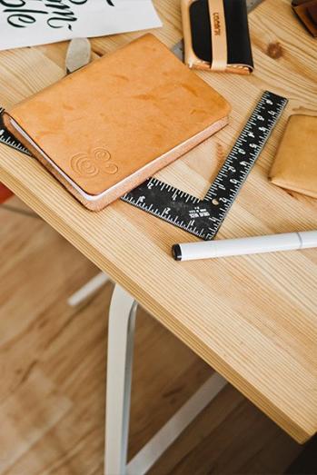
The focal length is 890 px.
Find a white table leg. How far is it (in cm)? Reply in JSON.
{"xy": [119, 380], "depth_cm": 123.3}
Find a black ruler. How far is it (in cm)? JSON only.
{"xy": [222, 185], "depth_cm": 105.6}
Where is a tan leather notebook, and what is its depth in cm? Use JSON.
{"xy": [117, 120], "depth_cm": 105.1}
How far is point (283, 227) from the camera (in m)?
1.043
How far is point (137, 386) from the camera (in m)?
1.656
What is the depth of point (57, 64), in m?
1.132
